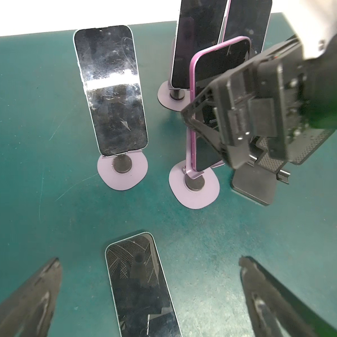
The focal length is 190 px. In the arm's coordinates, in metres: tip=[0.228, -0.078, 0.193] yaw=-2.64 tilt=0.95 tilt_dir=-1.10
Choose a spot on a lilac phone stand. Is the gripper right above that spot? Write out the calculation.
Lilac phone stand: pixel (194, 187)
Where the gripper would land: (141, 269)
Offset right in the image ≈ 0.087 m
Offset up in the image ≈ 0.113 m
Image right, in the arm's axes = (cos(yaw), sin(yaw)) = (cos(-2.64), sin(-2.64)) = (-0.877, -0.481)
Image up, in the arm's axes = (-sin(yaw), cos(yaw)) = (0.481, -0.877)
Move = offset right × image right + offset up × image up = 0.087 × (-0.877, -0.481) + 0.113 × (0.481, -0.877) = (-0.022, -0.141) m
Goal = tip + move = (0.228, -0.078) + (-0.022, -0.141) = (0.206, -0.219) m
Distance to move = √((-0.022)² + (-0.141)²) = 0.143 m
Lined up (within 0.02 m)? 0.143 ≥ 0.02, so no
